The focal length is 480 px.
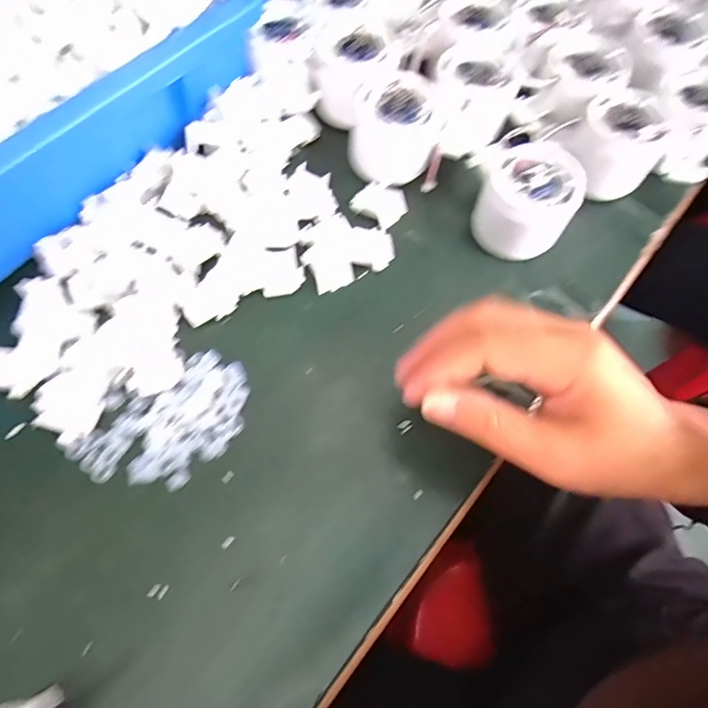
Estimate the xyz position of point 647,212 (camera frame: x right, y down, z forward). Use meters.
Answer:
(0.214, -0.103, 0.349)

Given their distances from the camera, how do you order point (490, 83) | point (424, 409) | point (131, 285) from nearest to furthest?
point (424, 409) < point (131, 285) < point (490, 83)

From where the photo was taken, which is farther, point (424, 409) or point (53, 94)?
point (53, 94)

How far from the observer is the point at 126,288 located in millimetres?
307

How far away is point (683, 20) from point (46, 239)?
485 mm

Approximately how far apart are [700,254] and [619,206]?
323 mm

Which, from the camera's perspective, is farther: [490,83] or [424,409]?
[490,83]

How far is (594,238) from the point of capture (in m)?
0.339

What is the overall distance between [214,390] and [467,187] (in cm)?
22.3

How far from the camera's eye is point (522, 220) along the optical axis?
292mm

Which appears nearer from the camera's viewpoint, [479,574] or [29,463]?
[29,463]

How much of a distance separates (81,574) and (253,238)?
22.1 cm

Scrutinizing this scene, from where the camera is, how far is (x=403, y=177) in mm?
345

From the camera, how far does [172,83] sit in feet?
1.013

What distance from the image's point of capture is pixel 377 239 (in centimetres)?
32.7

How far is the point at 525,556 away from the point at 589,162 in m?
0.382

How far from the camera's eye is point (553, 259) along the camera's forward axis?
1.076 ft

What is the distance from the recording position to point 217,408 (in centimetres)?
28.0

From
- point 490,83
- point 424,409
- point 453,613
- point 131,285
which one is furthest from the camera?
point 453,613

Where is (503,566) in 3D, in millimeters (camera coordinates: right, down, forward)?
(157, 223, 501)

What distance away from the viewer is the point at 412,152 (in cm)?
33.9

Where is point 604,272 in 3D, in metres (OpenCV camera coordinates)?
(0.172, -0.056, 0.328)

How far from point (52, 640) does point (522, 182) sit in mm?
359
